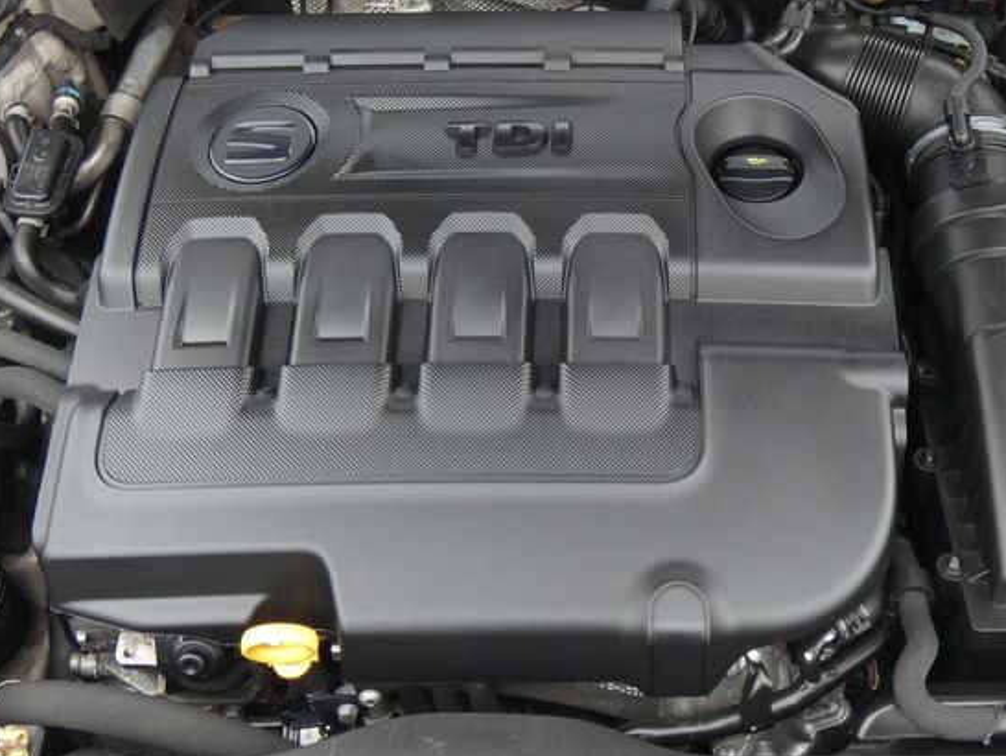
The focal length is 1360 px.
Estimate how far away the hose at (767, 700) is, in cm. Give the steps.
Endpoints: (627, 734), (889, 633)
Real size ≈ 18.3 cm
Apparent size = sqrt((889 - 627)^2 + (734 - 633)^2) = 281 px
Depth = focal length * real size / apparent size = 1360 * 18.3 / 281 = 88.6 cm
